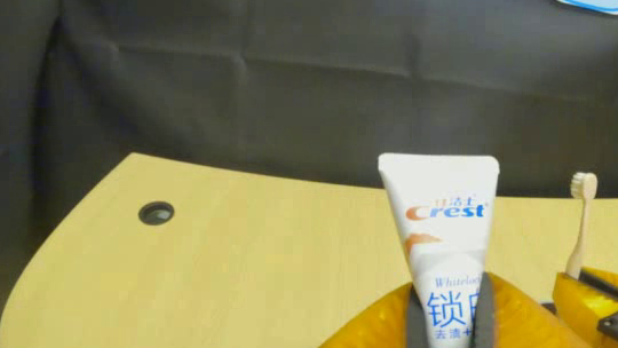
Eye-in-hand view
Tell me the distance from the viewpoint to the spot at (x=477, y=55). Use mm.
Somewhere near 567 mm.

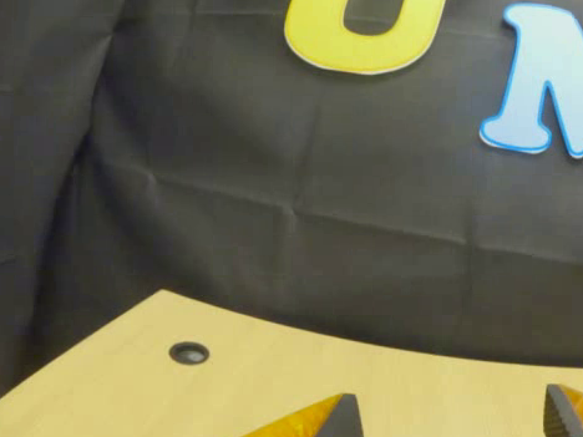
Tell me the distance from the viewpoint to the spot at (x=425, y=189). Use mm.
Somewhere near 677 mm.

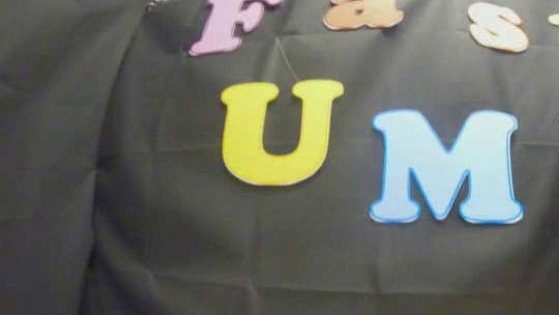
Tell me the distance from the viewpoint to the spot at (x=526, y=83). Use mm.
Somewhere near 781 mm.

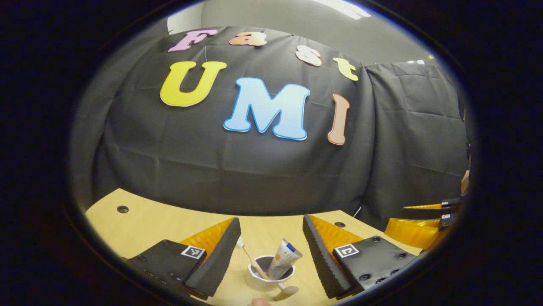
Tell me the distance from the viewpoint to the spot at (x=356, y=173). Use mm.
Somewhere near 823 mm.

